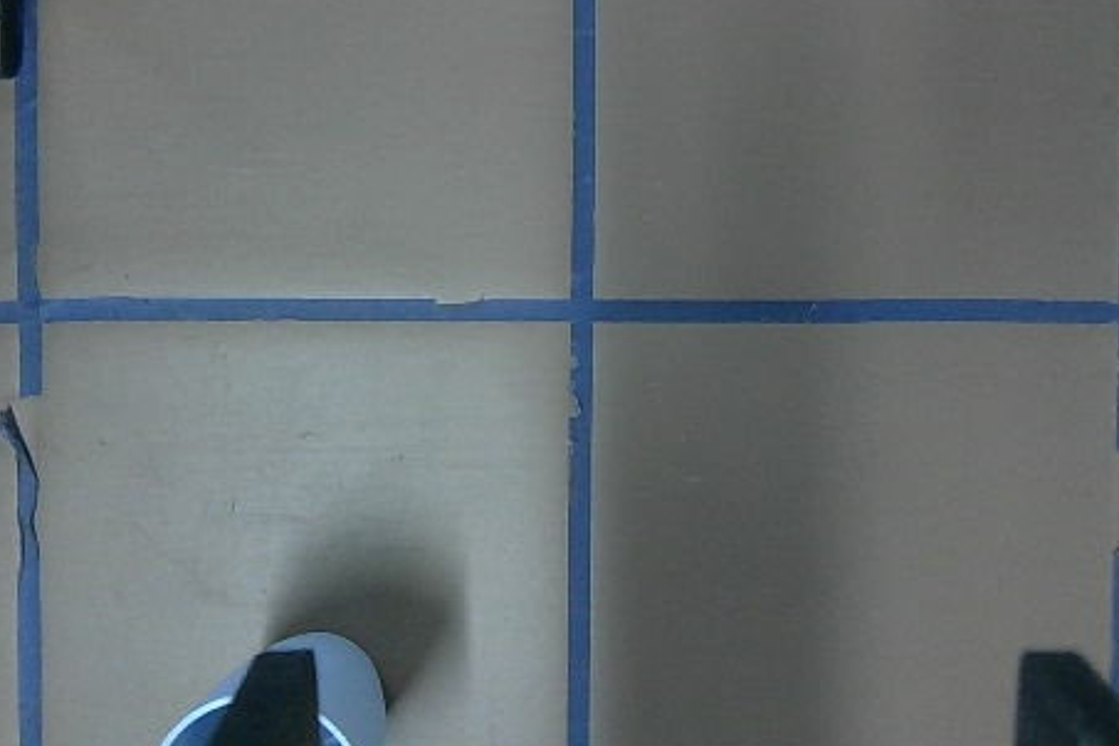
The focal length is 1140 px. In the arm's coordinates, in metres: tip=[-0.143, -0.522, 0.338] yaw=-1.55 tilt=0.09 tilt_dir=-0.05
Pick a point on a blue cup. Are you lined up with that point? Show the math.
Blue cup: at (344, 692)
Spot straight below the gripper: (594, 383)
Gap right in the picture ≈ -0.100 m
Gap up in the picture ≈ -0.116 m
Picture right, in the arm's axes = (cos(yaw), sin(yaw)) = (cos(-1.55), sin(-1.55)) = (0.021, -1.000)
Picture up, in the arm's axes = (-sin(yaw), cos(yaw)) = (1.000, 0.021)
Move = gap right × picture right + gap up × picture up = -0.100 × (0.021, -1.000) + (-0.116) × (1.000, 0.021) = (-0.118, 0.098) m
Goal = tip + move = (-0.143, -0.522) + (-0.118, 0.098) = (-0.261, -0.424) m
Distance to move = √((-0.118)² + 0.098²) = 0.153 m
Lined up (within 0.02 m)? 0.153 ≥ 0.02, so no
